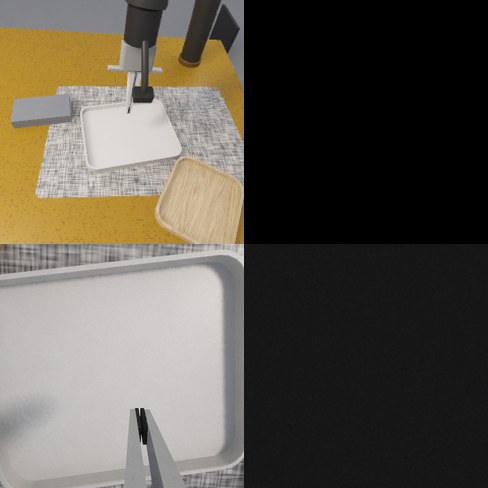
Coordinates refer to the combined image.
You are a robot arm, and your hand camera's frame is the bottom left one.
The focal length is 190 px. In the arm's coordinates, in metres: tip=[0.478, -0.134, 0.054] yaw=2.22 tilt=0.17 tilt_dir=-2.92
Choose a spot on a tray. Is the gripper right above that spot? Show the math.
Tray: pixel (110, 362)
Spot straight below the gripper: (123, 374)
Gap right in the image ≈ -0.013 m
Gap up in the image ≈ 0.012 m
Image right, in the arm's axes = (cos(yaw), sin(yaw)) = (cos(2.22), sin(2.22)) = (-0.605, 0.797)
Image up, in the arm's axes = (-sin(yaw), cos(yaw)) = (-0.797, -0.605)
Move = gap right × image right + gap up × image up = -0.013 × (-0.605, 0.797) + 0.012 × (-0.797, -0.605) = (-0.002, -0.018) m
Target = tip + move = (0.478, -0.134) + (-0.002, -0.018) = (0.476, -0.152) m
Distance to move = √((-0.002)² + (-0.018)²) = 0.018 m
Lined up (within 0.02 m)? 0.018 < 0.02, so yes
